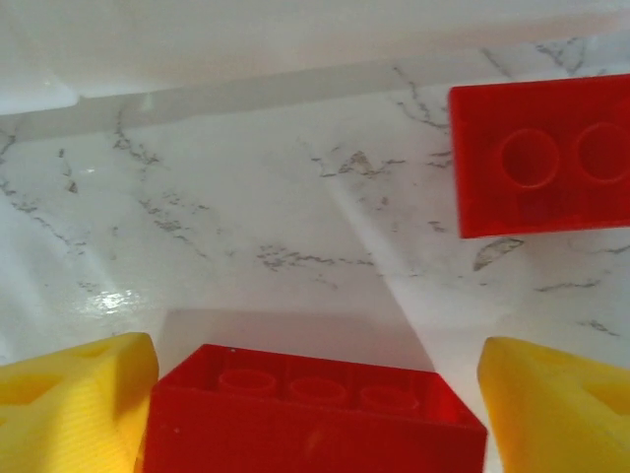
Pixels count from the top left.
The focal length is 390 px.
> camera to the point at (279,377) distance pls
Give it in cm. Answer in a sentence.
I'd say 9.6 centimeters.
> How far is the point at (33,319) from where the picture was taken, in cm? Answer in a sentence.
That's 10.5 centimeters.
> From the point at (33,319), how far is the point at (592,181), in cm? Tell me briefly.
roughly 14.1 centimeters
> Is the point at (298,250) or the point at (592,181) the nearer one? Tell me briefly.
The point at (592,181), I think.
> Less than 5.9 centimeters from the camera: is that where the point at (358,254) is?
no
